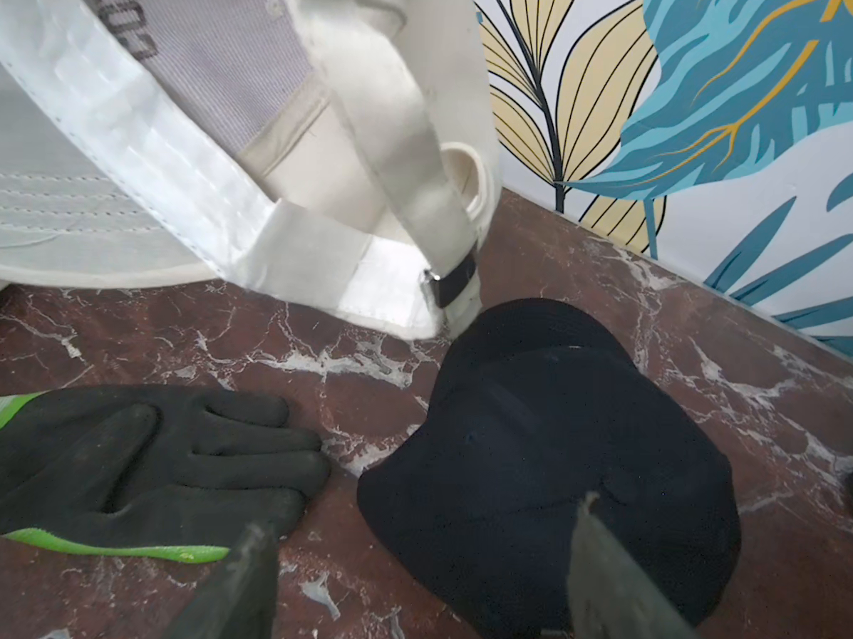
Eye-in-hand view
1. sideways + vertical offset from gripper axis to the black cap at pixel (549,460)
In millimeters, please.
You'd move 54 mm right and 76 mm down.
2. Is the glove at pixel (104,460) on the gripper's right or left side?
Left, no doubt.
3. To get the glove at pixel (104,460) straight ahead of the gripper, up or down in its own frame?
It's down in the gripper's frame.
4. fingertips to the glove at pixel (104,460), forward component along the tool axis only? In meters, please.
Around 0.135 m forward.
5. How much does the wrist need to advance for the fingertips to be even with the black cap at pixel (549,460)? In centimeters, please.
Approx. 9.0 cm.
